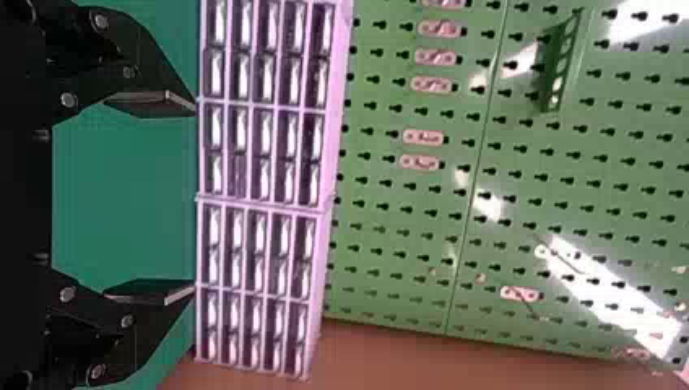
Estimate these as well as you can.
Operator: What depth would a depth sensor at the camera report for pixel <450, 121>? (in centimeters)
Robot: approximately 67.8 centimeters
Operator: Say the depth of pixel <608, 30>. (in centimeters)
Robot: approximately 61.3 centimeters
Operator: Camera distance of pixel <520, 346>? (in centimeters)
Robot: approximately 79.9 centimeters
